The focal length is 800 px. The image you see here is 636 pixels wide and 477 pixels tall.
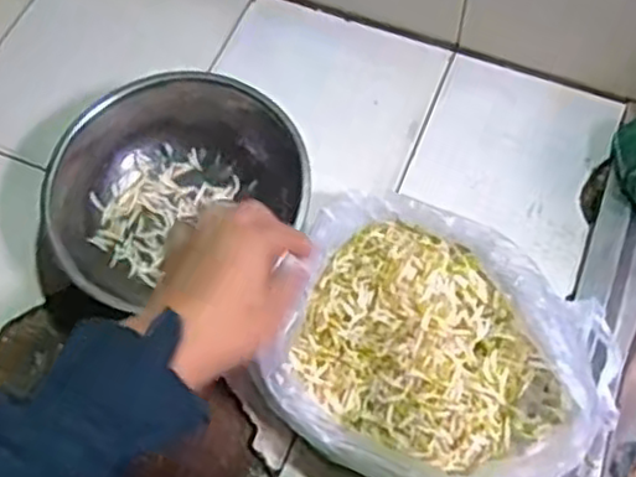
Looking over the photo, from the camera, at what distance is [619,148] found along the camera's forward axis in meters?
0.65

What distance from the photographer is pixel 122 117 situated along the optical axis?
24.79 inches

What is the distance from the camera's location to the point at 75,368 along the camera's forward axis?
1.340 feet

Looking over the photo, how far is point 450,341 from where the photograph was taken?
22.41 inches

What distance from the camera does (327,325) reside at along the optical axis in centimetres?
56.8

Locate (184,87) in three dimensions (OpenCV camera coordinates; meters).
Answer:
(-0.109, -0.123, 0.643)

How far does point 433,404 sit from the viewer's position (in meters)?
0.56

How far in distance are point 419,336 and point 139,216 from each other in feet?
0.81

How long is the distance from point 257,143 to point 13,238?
21.9 centimetres

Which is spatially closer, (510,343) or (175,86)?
(510,343)

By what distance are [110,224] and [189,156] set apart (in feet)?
0.28

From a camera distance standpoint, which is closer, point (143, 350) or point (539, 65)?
point (143, 350)

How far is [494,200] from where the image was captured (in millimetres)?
658

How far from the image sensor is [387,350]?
1.836ft

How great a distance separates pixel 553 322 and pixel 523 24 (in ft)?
0.81

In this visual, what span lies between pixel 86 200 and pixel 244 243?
8.49 inches

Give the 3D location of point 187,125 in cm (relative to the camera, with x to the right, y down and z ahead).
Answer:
(-10.8, -9.4, 65.6)

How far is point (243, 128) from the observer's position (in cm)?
66.7

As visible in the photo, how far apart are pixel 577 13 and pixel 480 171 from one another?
0.15 meters

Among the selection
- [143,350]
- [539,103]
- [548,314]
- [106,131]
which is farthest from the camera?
[539,103]

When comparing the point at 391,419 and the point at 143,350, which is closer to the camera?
the point at 143,350

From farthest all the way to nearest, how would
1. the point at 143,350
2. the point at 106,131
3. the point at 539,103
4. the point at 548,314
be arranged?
the point at 539,103
the point at 106,131
the point at 548,314
the point at 143,350

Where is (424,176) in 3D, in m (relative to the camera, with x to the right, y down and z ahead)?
(0.088, -0.052, 0.665)
